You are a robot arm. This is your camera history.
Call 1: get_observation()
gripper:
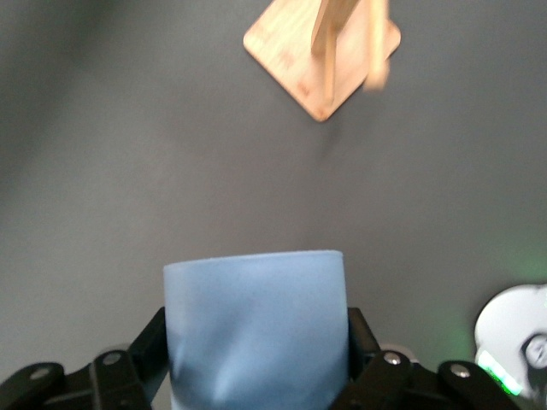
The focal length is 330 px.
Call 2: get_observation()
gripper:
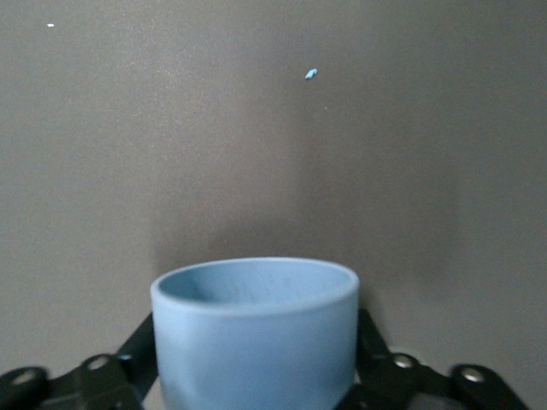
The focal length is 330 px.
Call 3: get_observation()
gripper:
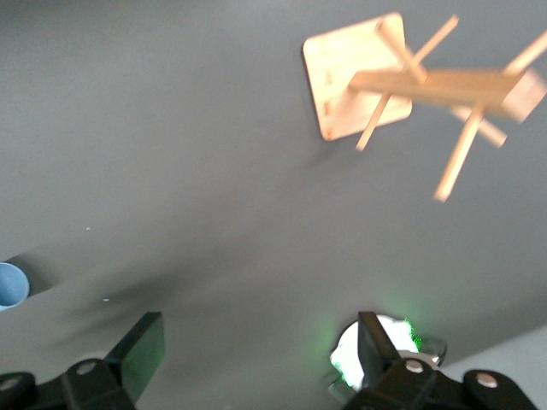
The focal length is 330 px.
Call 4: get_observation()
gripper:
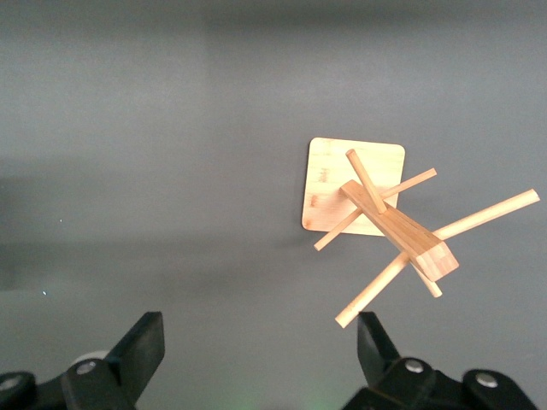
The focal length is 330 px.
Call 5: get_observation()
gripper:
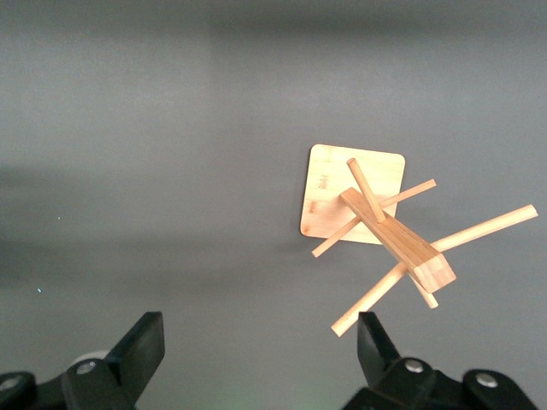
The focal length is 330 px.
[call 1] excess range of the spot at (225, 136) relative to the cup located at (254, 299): 392 millimetres
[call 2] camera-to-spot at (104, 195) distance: 186 millimetres
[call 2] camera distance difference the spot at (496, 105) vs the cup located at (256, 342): 81 millimetres
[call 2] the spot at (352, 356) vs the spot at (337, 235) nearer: the spot at (352, 356)
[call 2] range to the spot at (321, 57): 192 millimetres
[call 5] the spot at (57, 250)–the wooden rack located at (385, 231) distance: 590 millimetres
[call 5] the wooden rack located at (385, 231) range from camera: 338 millimetres
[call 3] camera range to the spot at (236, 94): 532 millimetres
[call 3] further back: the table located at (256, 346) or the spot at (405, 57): the table located at (256, 346)
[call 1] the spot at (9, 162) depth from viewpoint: 521 millimetres
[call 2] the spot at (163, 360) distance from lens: 118 millimetres
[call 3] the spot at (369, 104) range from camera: 562 millimetres
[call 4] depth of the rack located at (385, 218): 345 millimetres
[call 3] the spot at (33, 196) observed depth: 549 millimetres
